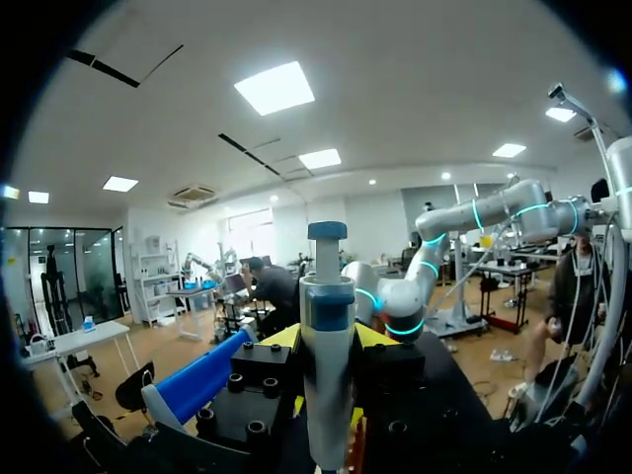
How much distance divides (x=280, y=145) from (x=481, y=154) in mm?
3765

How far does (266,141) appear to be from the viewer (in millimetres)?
2400

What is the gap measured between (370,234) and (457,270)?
3297 millimetres

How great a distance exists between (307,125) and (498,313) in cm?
357.3

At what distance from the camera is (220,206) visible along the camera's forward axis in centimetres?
467.7

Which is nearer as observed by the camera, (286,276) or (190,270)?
(286,276)

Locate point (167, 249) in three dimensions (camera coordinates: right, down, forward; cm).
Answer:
(-369.3, 4.8, 386.6)

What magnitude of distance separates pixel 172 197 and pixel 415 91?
176.17 inches

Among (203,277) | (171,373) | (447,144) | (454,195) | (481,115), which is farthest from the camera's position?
(454,195)

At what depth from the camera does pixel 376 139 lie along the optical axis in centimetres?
274.1

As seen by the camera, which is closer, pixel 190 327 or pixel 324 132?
pixel 324 132

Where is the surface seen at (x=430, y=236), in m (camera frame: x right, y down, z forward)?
(0.371, -0.038, 0.684)

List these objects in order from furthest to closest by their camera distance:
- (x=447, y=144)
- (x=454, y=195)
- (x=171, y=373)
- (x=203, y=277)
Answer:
(x=454, y=195) > (x=203, y=277) > (x=447, y=144) > (x=171, y=373)

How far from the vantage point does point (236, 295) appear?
204.5 cm

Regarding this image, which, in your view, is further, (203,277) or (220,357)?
(203,277)

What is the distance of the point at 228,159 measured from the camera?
8.626 feet

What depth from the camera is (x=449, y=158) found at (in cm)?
341.0

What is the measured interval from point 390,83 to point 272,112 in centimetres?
121.0

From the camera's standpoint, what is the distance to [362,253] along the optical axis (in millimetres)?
5402

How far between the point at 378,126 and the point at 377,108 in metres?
0.446

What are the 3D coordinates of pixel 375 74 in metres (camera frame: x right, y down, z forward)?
(0.448, -1.559, 1.374)

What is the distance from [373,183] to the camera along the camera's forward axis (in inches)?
183.70

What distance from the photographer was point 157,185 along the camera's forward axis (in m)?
2.642
